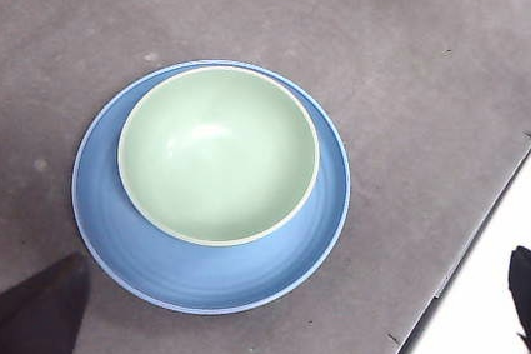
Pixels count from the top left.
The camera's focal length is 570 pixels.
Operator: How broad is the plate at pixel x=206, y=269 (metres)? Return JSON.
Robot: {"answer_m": 0.202}
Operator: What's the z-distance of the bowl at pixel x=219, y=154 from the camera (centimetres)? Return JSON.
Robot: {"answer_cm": 44.5}
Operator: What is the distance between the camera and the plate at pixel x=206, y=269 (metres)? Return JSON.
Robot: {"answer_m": 0.397}
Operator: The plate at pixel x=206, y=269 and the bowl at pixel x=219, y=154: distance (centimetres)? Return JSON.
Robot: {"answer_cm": 9.2}
